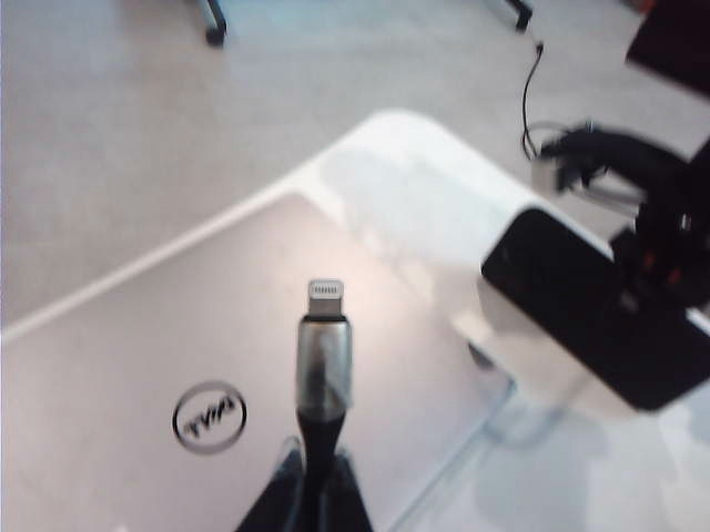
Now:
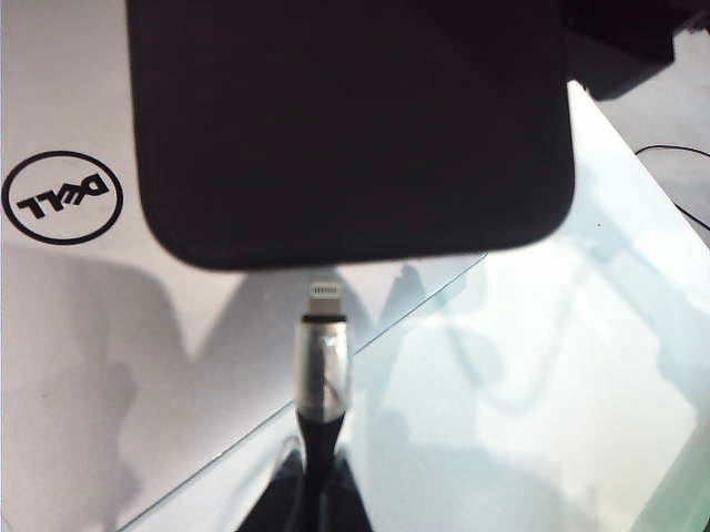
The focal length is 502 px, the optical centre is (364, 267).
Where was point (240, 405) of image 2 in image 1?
out of view
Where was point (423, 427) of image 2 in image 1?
out of view
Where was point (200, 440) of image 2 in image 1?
out of view
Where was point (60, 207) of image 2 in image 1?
[208, 427]
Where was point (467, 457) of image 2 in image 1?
out of view
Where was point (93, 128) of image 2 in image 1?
[220, 363]
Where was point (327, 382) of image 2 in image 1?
moved
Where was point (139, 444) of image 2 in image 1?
out of view
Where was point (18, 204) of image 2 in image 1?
[183, 429]
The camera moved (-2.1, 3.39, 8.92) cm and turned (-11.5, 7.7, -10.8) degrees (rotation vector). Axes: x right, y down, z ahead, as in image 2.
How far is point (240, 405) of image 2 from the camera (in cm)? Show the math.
Match in image 1: out of view, so can't triangulate
Estimated depth ≈ 18.9 cm
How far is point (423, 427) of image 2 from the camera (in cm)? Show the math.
Match in image 1: out of view, so can't triangulate
Estimated depth ≈ 23.2 cm
